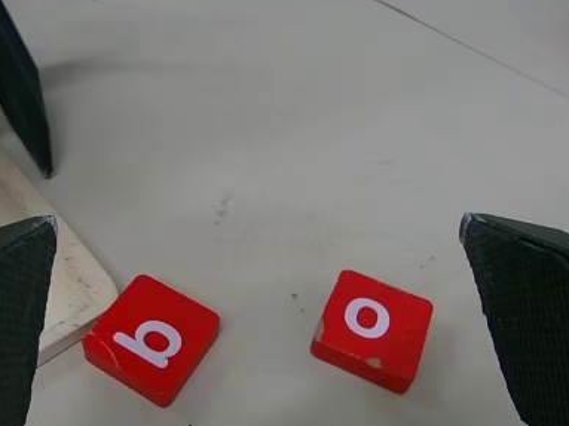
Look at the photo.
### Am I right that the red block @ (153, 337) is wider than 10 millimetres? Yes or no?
yes

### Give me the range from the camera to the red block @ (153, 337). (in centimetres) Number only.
16.8

